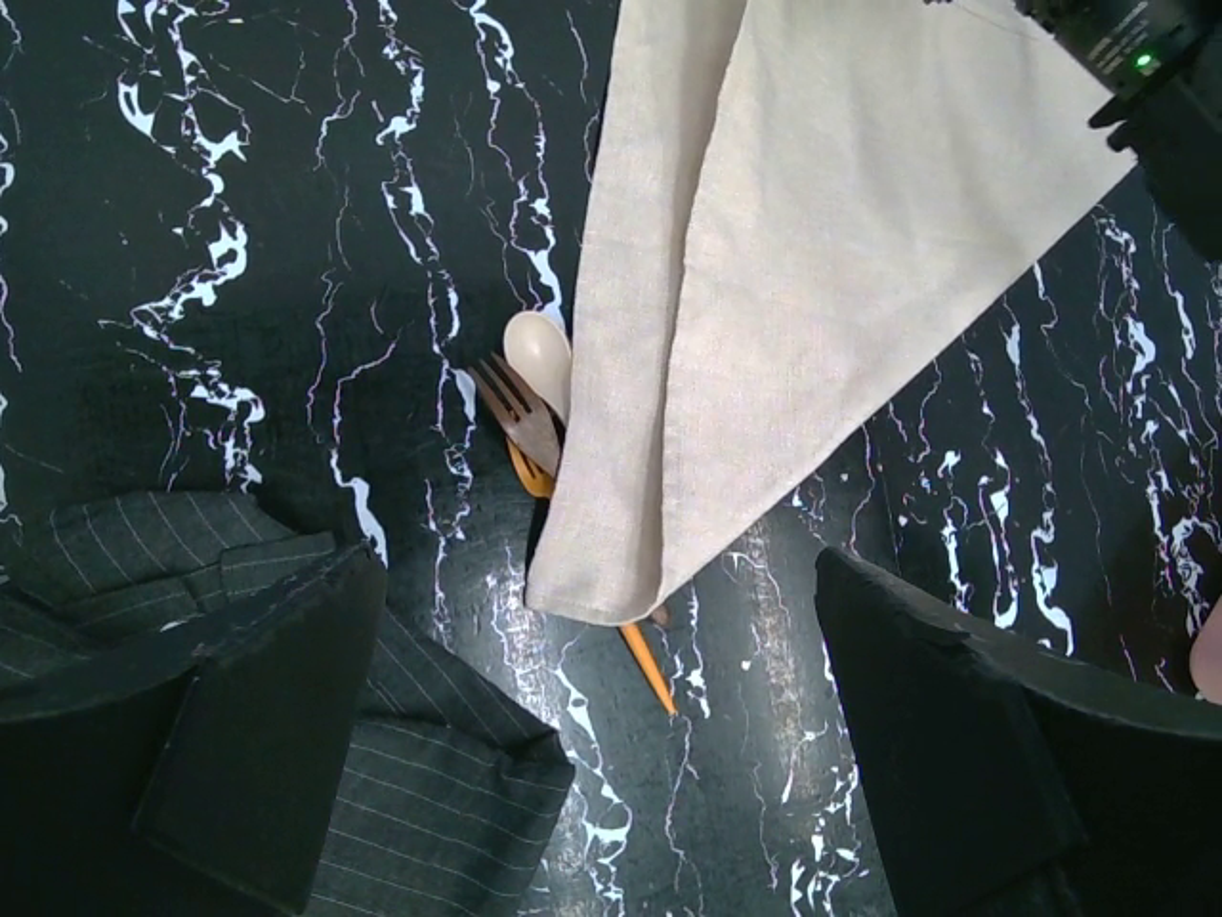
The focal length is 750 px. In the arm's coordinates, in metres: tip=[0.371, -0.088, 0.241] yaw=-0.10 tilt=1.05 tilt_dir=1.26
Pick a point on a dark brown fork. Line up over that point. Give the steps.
Dark brown fork: pixel (520, 411)
Going straight down, the gripper lands at: (449, 567)
Gap right in the image: about 0.029 m
Gap up in the image: about 0.076 m
Image right, in the arm's axes = (cos(yaw), sin(yaw)) = (cos(-0.10), sin(-0.10)) = (0.995, -0.100)
Image up, in the arm's axes = (-sin(yaw), cos(yaw)) = (0.100, 0.995)
Move = gap right * image right + gap up * image up = 0.029 * (0.995, -0.100) + 0.076 * (0.100, 0.995) = (0.036, 0.073) m
New position = tip + move = (0.371, -0.088) + (0.036, 0.073) = (0.407, -0.015) m
Length of the move = sqrt(0.036^2 + 0.073^2) = 0.081 m
Already lined up (within 0.02 m)? 0.081 >= 0.02, so no
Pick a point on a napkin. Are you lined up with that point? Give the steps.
Napkin: pixel (829, 176)
Going straight down, the gripper lands at: (449, 567)
Gap right in the image: about 0.222 m
Gap up in the image: about 0.243 m
Image right, in the arm's axes = (cos(yaw), sin(yaw)) = (cos(-0.10), sin(-0.10)) = (0.995, -0.100)
Image up, in the arm's axes = (-sin(yaw), cos(yaw)) = (0.100, 0.995)
Move = gap right * image right + gap up * image up = 0.222 * (0.995, -0.100) + 0.243 * (0.100, 0.995) = (0.245, 0.220) m
New position = tip + move = (0.371, -0.088) + (0.245, 0.220) = (0.616, 0.132) m
Length of the move = sqrt(0.245^2 + 0.220^2) = 0.329 m
Lined up (within 0.02 m)? 0.329 >= 0.02, so no
